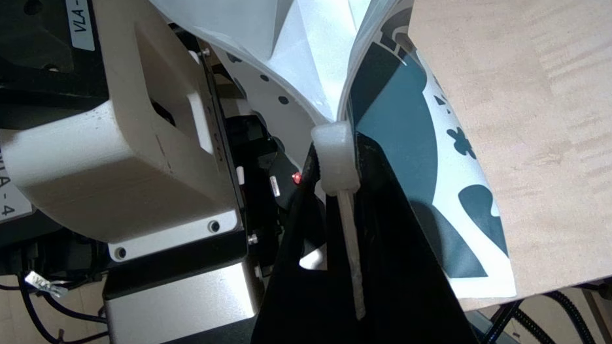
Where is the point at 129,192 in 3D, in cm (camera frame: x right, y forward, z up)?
(-10.9, 26.0, -1.2)

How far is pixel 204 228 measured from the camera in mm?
414

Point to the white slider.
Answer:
[336, 158]

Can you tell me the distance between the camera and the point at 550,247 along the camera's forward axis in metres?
0.28

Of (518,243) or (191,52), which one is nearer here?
(518,243)

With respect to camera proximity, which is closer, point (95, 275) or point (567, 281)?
point (567, 281)

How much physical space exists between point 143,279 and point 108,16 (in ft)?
0.89

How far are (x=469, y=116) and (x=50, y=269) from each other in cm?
41.6

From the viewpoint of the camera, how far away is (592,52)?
30.0cm

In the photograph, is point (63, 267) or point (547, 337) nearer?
point (63, 267)

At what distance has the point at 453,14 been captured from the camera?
317 mm

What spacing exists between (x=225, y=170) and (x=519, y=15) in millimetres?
292

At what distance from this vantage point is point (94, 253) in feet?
1.40

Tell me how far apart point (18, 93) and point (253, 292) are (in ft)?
0.92

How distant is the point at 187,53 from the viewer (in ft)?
1.29

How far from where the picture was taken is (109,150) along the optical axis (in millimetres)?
199

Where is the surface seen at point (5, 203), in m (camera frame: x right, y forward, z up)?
(-0.288, 0.402, -0.031)

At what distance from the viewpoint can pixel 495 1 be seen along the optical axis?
12.38 inches
